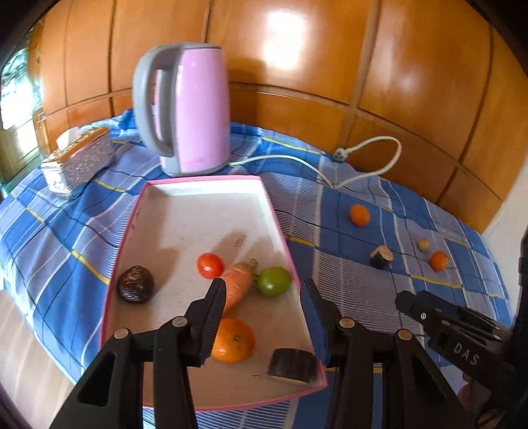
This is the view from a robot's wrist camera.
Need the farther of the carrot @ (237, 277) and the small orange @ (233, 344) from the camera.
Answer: carrot
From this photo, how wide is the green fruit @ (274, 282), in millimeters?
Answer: 34
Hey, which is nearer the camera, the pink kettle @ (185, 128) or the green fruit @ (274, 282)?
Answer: green fruit
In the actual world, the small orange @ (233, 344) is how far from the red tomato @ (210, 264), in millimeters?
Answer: 87
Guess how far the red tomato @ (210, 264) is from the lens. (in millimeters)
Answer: 200
